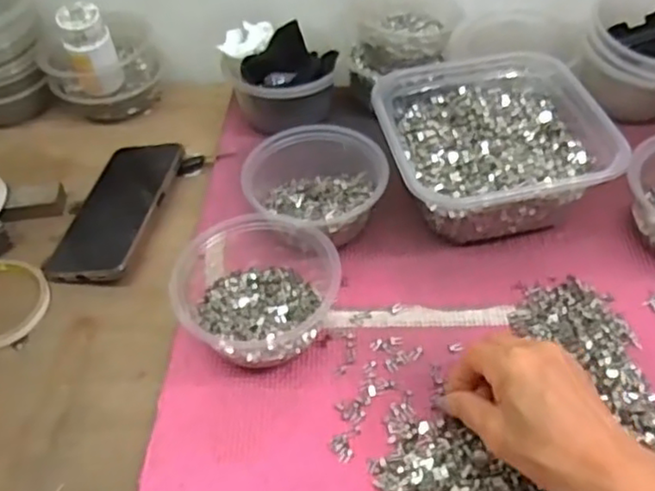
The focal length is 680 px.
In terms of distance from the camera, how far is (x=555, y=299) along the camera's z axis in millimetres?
507

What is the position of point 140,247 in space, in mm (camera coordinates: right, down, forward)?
(-155, 2, 565)

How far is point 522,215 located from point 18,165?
0.478 meters

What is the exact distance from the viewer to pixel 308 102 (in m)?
0.656

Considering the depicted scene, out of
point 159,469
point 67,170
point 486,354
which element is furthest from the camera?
point 67,170

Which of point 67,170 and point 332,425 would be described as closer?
point 332,425

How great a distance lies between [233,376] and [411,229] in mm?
189

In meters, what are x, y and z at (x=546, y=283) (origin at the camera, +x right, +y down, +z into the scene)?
(0.168, 0.029, 0.522)

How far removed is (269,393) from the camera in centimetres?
47.3

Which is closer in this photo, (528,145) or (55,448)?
(55,448)

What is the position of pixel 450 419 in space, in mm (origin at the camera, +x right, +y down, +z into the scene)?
(80, 113, 445)

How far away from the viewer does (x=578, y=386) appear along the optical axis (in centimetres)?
37.5

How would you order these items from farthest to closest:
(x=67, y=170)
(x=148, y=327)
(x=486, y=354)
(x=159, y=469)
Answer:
(x=67, y=170) > (x=148, y=327) > (x=159, y=469) > (x=486, y=354)

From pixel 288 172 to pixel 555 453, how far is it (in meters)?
0.332

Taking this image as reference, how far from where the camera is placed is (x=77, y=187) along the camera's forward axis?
2.107 feet

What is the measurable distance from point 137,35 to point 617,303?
51.9 centimetres

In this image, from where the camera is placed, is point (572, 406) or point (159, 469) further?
point (159, 469)

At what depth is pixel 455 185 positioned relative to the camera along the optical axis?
53.3 centimetres

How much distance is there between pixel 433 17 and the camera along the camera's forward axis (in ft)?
2.150

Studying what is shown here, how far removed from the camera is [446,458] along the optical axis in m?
0.425

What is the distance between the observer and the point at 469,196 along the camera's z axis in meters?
0.513

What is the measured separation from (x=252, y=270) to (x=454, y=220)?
0.525 ft

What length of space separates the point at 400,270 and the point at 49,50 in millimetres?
416
